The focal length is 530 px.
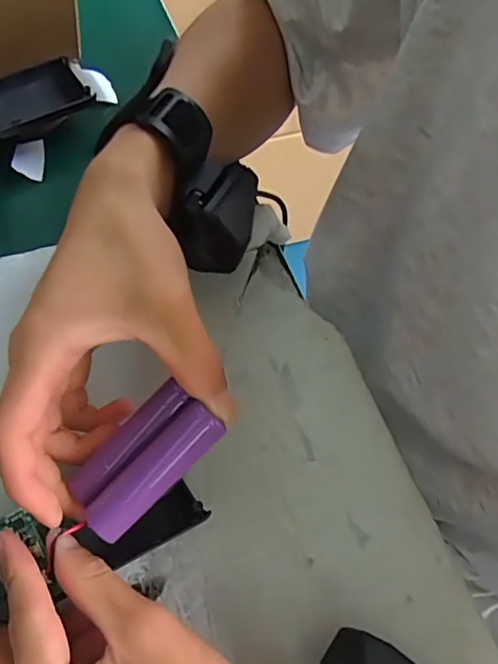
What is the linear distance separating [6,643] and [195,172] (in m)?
0.23

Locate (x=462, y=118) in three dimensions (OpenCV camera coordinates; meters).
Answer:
(0.083, -0.085, 0.254)

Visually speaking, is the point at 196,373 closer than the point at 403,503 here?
Yes

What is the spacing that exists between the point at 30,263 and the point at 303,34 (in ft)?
0.65

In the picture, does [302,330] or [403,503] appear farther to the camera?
[302,330]

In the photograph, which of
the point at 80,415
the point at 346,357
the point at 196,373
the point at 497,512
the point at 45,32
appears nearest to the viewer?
the point at 196,373

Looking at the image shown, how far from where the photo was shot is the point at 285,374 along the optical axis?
293 millimetres

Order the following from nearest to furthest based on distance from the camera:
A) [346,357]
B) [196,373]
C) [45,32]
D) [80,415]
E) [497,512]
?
[196,373]
[80,415]
[497,512]
[346,357]
[45,32]

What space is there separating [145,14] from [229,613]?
16.36 inches

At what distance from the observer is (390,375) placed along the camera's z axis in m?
0.31

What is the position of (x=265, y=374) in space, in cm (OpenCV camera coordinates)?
(0.5, 2.5, 29.1)

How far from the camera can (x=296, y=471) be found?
26.8 cm

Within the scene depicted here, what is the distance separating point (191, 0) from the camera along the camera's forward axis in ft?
2.40

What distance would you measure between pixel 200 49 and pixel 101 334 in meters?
0.20

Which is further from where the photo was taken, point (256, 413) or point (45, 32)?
point (45, 32)

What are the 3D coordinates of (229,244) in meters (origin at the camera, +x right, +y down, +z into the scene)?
(-0.013, -0.041, 0.275)

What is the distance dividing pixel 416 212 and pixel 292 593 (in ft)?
0.62

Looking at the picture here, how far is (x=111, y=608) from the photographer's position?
0.17 metres

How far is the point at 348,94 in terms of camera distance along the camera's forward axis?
355 millimetres

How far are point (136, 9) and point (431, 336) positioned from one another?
324 millimetres

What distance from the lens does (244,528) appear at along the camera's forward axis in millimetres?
250

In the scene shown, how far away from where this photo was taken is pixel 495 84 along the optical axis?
238mm

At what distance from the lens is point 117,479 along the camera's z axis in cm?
20.0
